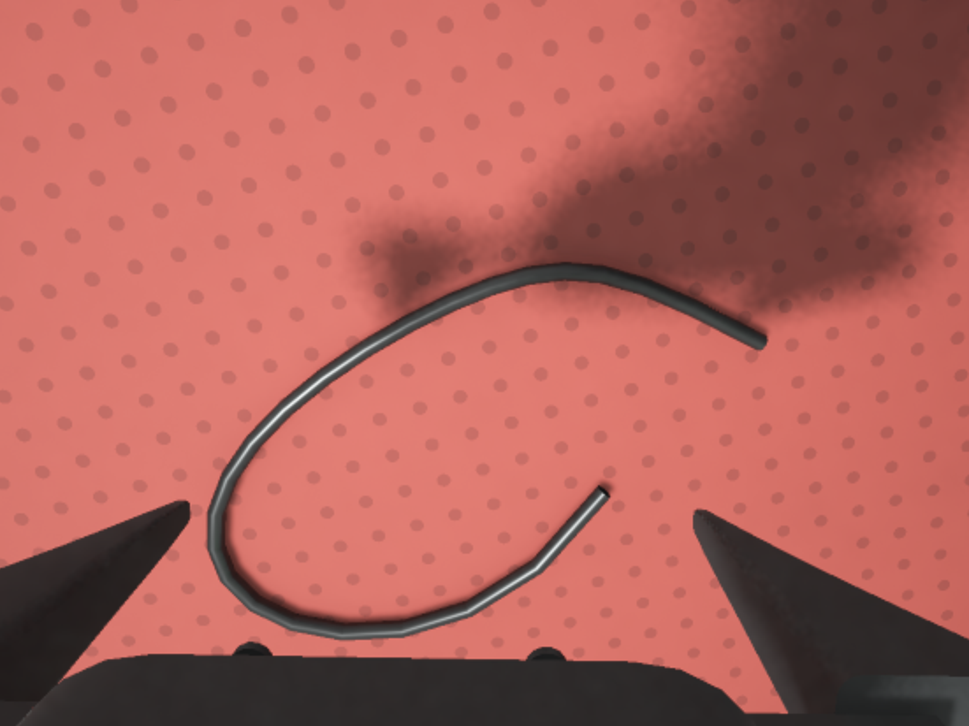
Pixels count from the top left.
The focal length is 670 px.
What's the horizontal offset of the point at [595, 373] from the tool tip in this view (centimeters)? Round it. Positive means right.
5
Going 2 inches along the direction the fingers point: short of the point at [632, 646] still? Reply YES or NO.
YES
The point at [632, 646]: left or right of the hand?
right
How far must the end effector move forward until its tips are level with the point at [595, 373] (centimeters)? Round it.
9
